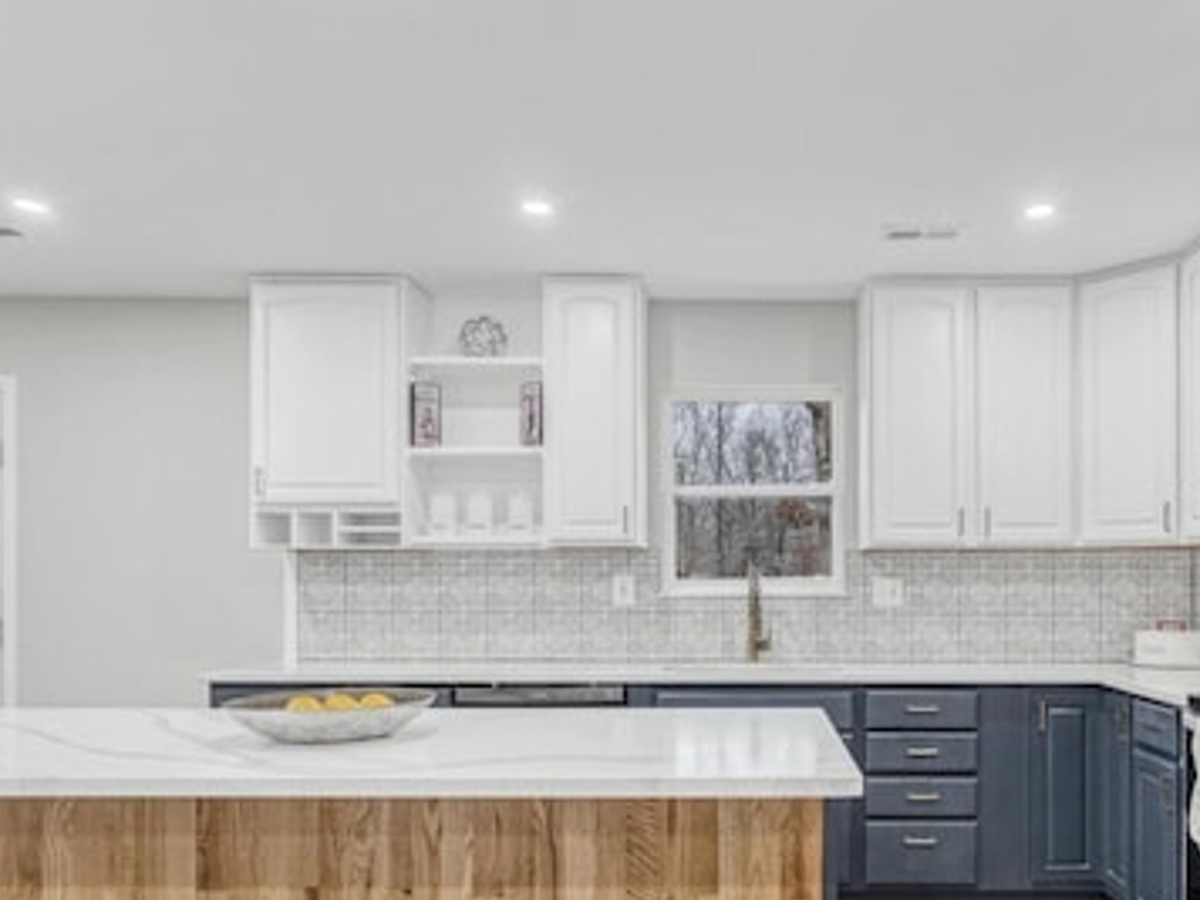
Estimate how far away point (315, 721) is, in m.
2.48
